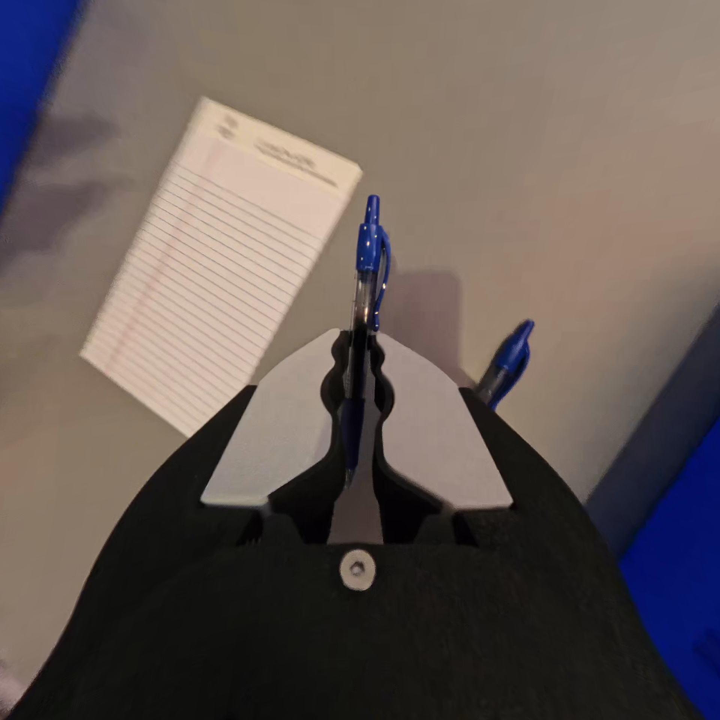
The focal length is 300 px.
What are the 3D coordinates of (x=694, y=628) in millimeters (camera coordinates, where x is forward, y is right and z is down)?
(100, 111, 89)

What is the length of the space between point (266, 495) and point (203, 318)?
177mm

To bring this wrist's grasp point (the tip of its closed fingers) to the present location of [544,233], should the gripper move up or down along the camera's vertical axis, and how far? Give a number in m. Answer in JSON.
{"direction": "up", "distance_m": 0.058}

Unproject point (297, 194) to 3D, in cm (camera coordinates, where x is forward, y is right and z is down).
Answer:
(19.4, -4.0, -10.6)

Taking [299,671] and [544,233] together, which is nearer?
[299,671]

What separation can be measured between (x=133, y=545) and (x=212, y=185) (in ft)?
0.74

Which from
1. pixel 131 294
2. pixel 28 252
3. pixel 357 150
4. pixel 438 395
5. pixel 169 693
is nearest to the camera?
pixel 169 693

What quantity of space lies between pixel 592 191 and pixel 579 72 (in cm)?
6.6

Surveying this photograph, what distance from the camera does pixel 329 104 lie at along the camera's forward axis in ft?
0.63

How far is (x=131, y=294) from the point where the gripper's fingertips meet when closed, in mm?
185

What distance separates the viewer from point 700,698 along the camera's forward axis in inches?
3.48

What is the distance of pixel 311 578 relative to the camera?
47 millimetres

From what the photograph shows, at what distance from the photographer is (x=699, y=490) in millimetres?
127

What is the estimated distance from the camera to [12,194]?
0.25 meters

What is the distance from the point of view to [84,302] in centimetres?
22.9

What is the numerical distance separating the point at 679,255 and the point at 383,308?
0.15 m

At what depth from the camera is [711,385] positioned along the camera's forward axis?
0.14m

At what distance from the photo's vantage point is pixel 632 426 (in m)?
0.15

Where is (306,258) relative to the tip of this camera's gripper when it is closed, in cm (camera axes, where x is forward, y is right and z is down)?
(4.9, -3.3, -5.4)

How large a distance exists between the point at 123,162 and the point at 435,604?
0.32 metres

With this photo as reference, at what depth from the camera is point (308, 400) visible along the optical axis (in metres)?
0.09

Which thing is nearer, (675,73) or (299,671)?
(299,671)

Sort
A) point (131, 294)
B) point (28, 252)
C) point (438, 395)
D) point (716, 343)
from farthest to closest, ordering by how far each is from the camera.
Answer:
point (28, 252) → point (131, 294) → point (716, 343) → point (438, 395)

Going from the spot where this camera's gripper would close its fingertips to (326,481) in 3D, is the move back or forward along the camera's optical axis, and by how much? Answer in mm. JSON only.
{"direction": "back", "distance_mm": 74}

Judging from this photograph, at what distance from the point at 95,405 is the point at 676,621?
1.089ft

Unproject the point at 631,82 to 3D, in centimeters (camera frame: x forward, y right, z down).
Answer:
(15.7, 14.1, -14.4)

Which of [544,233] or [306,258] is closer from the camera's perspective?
[544,233]
